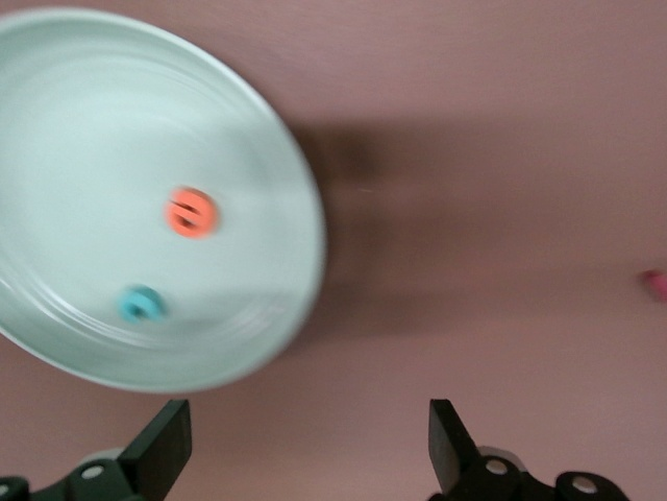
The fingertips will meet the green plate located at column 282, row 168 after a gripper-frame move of 1.6 cm left, 10.1 cm up and 4.0 cm forward.
